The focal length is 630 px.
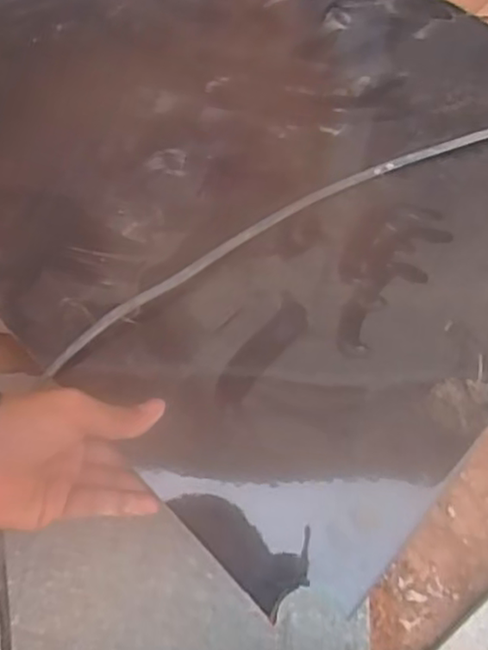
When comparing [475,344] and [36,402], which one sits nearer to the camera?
[36,402]

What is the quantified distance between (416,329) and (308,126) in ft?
0.629

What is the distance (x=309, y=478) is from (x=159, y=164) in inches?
10.27

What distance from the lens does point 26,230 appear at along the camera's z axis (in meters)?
0.483

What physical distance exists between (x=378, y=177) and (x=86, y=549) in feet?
1.176

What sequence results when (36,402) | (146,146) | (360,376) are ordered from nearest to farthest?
(36,402) → (360,376) → (146,146)

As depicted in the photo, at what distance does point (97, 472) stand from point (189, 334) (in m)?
0.102

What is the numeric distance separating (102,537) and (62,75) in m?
0.382

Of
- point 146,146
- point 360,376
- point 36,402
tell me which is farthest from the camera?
point 146,146

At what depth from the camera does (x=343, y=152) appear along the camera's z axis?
0.489 metres

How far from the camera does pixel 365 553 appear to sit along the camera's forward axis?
393 mm

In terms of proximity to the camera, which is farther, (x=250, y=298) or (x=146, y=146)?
(x=146, y=146)

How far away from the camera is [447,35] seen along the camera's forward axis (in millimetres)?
528

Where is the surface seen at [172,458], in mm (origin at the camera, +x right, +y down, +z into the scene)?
(-44, 78, 414)

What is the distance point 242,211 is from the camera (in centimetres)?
47.1

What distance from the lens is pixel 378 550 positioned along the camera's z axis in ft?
1.291

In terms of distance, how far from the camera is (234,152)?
0.496m

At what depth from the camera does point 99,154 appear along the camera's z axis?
49.8cm

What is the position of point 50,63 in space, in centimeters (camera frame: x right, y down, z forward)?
(-17.5, -23.7, 54.1)

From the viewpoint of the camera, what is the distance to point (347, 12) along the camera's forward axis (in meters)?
0.543

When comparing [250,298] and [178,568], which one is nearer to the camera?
[250,298]

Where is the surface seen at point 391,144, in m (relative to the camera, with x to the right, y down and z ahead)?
(0.119, -0.147, 0.486)

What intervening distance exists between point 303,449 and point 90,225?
22.6 cm
